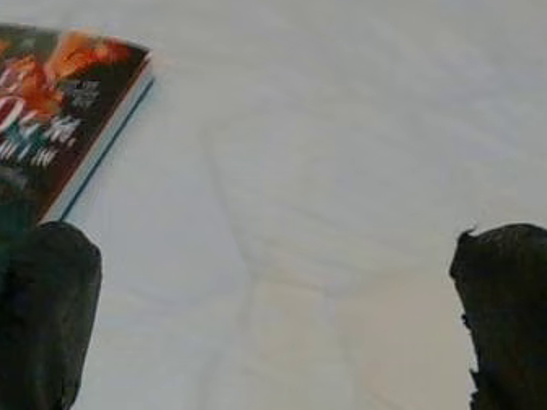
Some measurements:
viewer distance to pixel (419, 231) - 28 centimetres
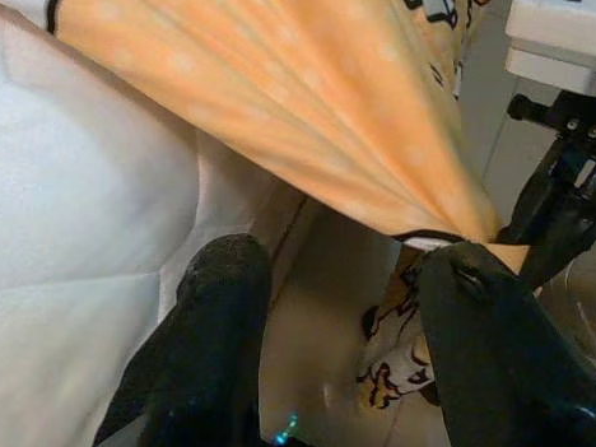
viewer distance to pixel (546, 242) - 24 centimetres
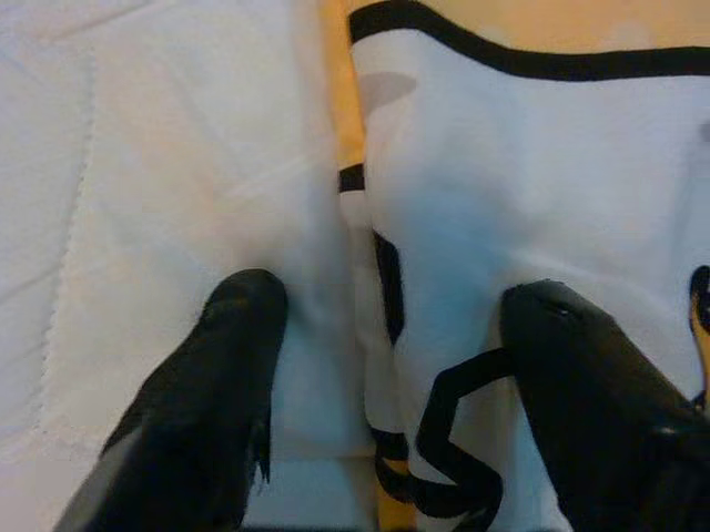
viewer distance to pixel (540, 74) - 9 centimetres
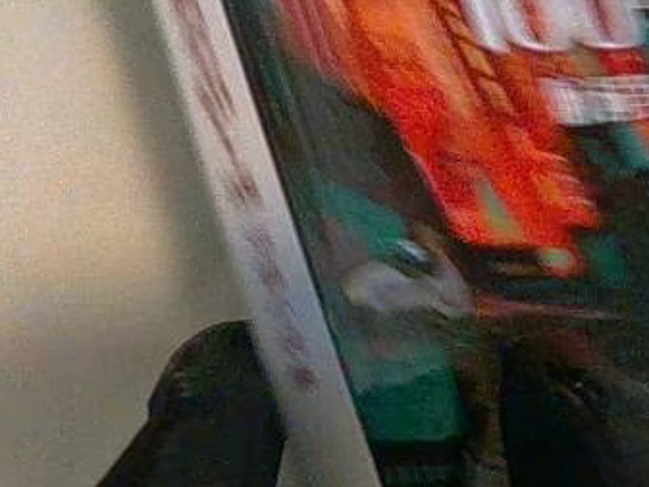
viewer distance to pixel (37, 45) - 13 centimetres
